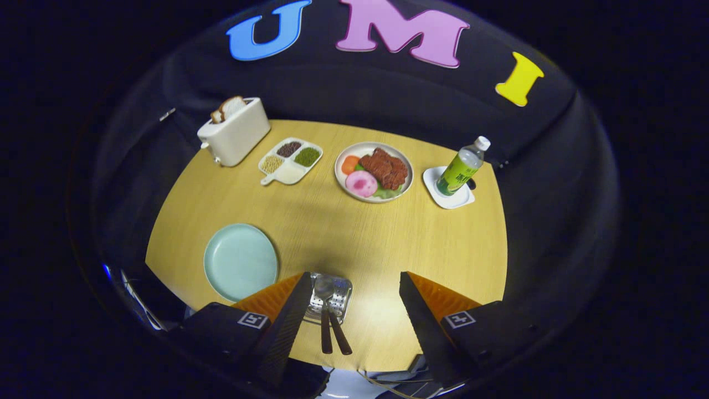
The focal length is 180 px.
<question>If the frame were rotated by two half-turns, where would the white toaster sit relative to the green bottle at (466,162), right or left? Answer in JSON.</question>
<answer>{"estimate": "left"}</answer>
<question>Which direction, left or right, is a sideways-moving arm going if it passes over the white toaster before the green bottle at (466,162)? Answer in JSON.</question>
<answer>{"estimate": "right"}</answer>
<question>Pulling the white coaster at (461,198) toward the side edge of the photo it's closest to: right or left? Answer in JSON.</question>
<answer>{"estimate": "right"}</answer>
